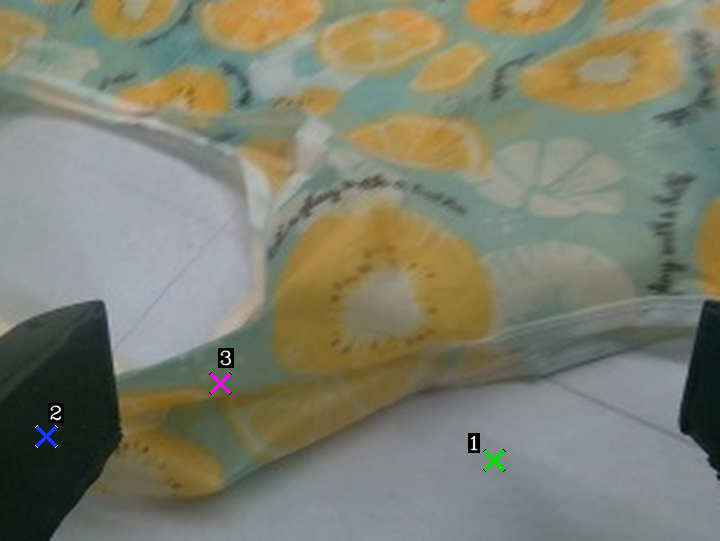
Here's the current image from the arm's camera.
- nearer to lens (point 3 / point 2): Point 2
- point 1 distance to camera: 5.2 inches
